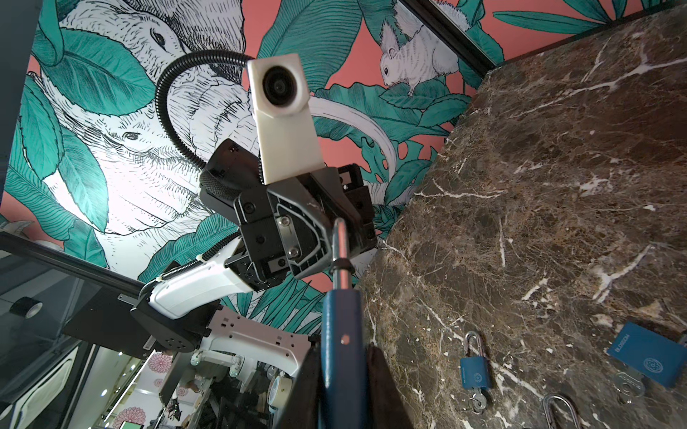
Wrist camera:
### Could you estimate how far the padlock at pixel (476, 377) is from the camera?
Approximately 31.8 centimeters

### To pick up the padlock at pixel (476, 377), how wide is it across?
Approximately 3.4 centimeters

